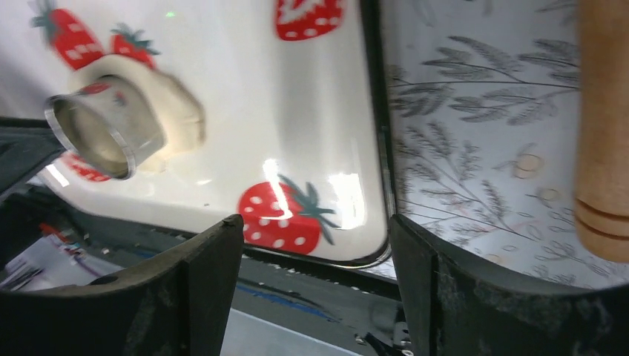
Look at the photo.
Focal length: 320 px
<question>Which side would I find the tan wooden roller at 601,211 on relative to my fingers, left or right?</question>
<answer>right</answer>
